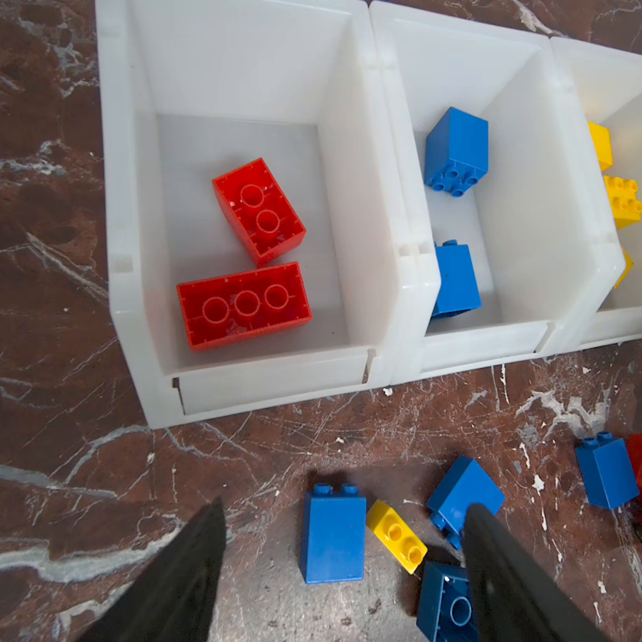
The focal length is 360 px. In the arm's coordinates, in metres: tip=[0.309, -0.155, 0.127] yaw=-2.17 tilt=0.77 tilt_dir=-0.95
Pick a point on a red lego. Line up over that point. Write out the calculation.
Red lego: at (257, 210)
Spot straight below the gripper: (277, 466)
Error right in the image ≈ -0.021 m
Error up in the image ≈ 0.131 m
Image right, in the arm's axes = (cos(yaw), sin(yaw)) = (cos(-2.17), sin(-2.17)) = (-0.564, -0.826)
Image up, in the arm's axes = (-sin(yaw), cos(yaw)) = (0.826, -0.564)
Move = error right * image right + error up * image up = -0.021 * (-0.564, -0.826) + 0.131 * (0.826, -0.564) = (0.120, -0.057) m
New position = tip + move = (0.309, -0.155) + (0.120, -0.057) = (0.429, -0.212) m
Distance to move = sqrt(0.120^2 + (-0.057)^2) = 0.133 m
Lined up before moving (within 0.02 m)? 0.133 >= 0.02, so no
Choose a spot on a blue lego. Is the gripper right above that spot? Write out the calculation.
Blue lego: at (457, 139)
Spot straight below the gripper: (277, 466)
Error right in the image ≈ 0.107 m
Error up in the image ≈ 0.194 m
Image right, in the arm's axes = (cos(yaw), sin(yaw)) = (cos(-2.17), sin(-2.17)) = (-0.564, -0.826)
Image up, in the arm's axes = (-sin(yaw), cos(yaw)) = (0.826, -0.564)
Move = error right * image right + error up * image up = 0.107 * (-0.564, -0.826) + 0.194 * (0.826, -0.564) = (0.100, -0.198) m
New position = tip + move = (0.309, -0.155) + (0.100, -0.198) = (0.409, -0.353) m
Distance to move = sqrt(0.100^2 + (-0.198)^2) = 0.222 m
Lined up (within 0.02 m)? 0.222 >= 0.02, so no
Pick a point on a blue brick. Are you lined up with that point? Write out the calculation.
Blue brick: at (607, 471)
Spot straight below the gripper: (277, 466)
Error right in the image ≈ 0.228 m
Error up in the image ≈ -0.011 m
Image right, in the arm's axes = (cos(yaw), sin(yaw)) = (cos(-2.17), sin(-2.17)) = (-0.564, -0.826)
Image up, in the arm's axes = (-sin(yaw), cos(yaw)) = (0.826, -0.564)
Move = error right * image right + error up * image up = 0.228 * (-0.564, -0.826) + (-0.011) * (0.826, -0.564) = (-0.138, -0.182) m
New position = tip + move = (0.309, -0.155) + (-0.138, -0.182) = (0.171, -0.337) m
Distance to move = sqrt((-0.138)^2 + (-0.182)^2) = 0.228 m
Lined up (within 0.02 m)? 0.228 >= 0.02, so no
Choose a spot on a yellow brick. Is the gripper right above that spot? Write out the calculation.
Yellow brick: at (396, 536)
Spot straight below the gripper: (277, 466)
Error right in the image ≈ 0.062 m
Error up in the image ≈ -0.034 m
Image right, in the arm's axes = (cos(yaw), sin(yaw)) = (cos(-2.17), sin(-2.17)) = (-0.564, -0.826)
Image up, in the arm's axes = (-sin(yaw), cos(yaw)) = (0.826, -0.564)
Move = error right * image right + error up * image up = 0.062 * (-0.564, -0.826) + (-0.034) * (0.826, -0.564) = (-0.063, -0.032) m
New position = tip + move = (0.309, -0.155) + (-0.063, -0.032) = (0.246, -0.187) m
Distance to move = sqrt((-0.063)^2 + (-0.032)^2) = 0.071 m
Lined up (within 0.02 m)? 0.071 >= 0.02, so no
